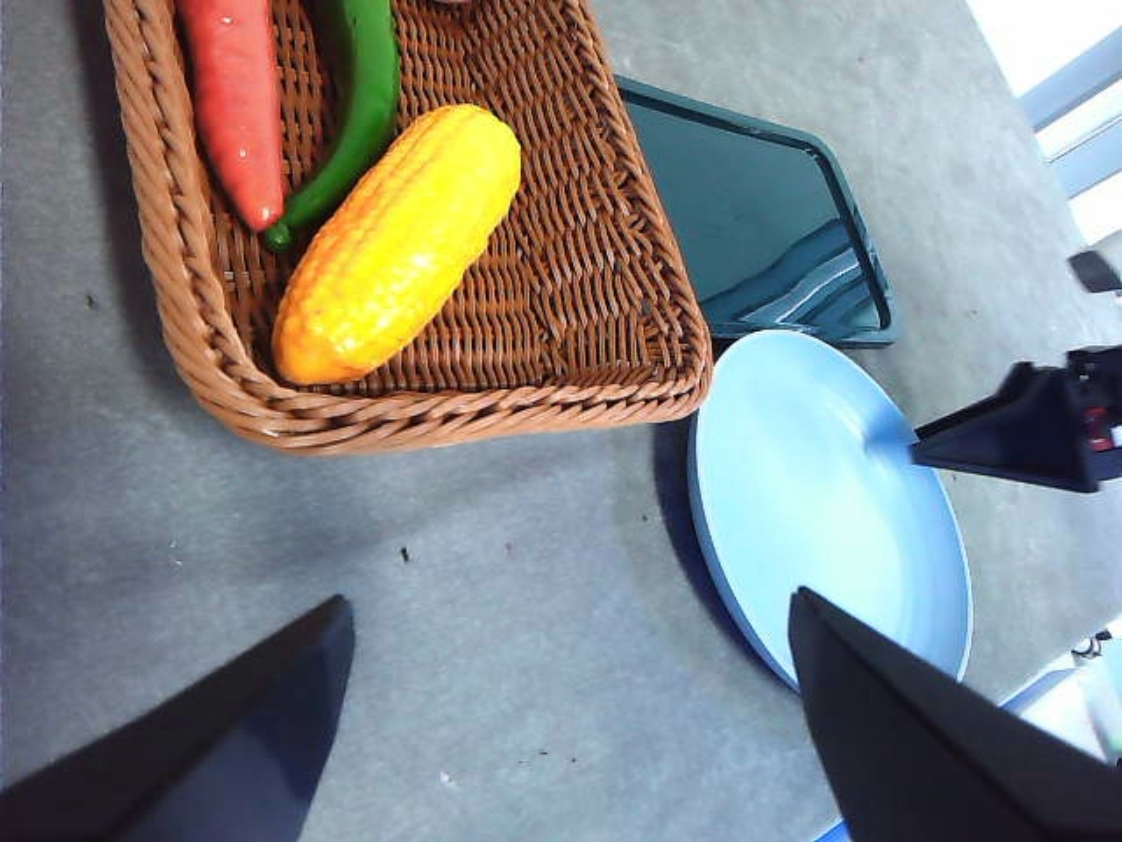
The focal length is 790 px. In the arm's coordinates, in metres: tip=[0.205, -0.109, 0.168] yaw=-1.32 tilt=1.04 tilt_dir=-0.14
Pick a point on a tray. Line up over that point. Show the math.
Tray: at (752, 211)
Spot straight below the gripper: (292, 762)
Gap right in the image ≈ 0.223 m
Gap up in the image ≈ 0.339 m
Image right, in the arm's axes = (cos(yaw), sin(yaw)) = (cos(-1.32), sin(-1.32)) = (0.248, -0.969)
Image up, in the arm's axes = (-sin(yaw), cos(yaw)) = (0.969, 0.248)
Move = gap right · image right + gap up · image up = 0.223 · (0.248, -0.969) + 0.339 · (0.969, 0.248) = (0.384, -0.132) m
Goal = tip + move = (0.205, -0.109) + (0.384, -0.132) = (0.589, -0.241) m
Length of the move = √(0.384² + (-0.132)²) = 0.406 m
Lined up before the move (within 0.02 m)? 0.406 ≥ 0.02, so no
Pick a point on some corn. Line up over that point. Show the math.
Corn: at (397, 242)
Spot straight below the gripper: (292, 762)
Gap right in the image ≈ -0.012 m (measured parallel to the ground, though from here the point appears right of the landing spot)
Gap up in the image ≈ 0.144 m
Image right, in the arm's axes = (cos(yaw), sin(yaw)) = (cos(-1.32), sin(-1.32)) = (0.248, -0.969)
Image up, in the arm's axes = (-sin(yaw), cos(yaw)) = (0.969, 0.248)
Move = gap right · image right + gap up · image up = -0.012 · (0.248, -0.969) + 0.144 · (0.969, 0.248) = (0.137, 0.047) m
Goal = tip + move = (0.205, -0.109) + (0.137, 0.047) = (0.342, -0.062) m
Length of the move = √(0.137² + 0.047²) = 0.145 m
Lined up before the move (within 0.02 m)? 0.145 ≥ 0.02, so no
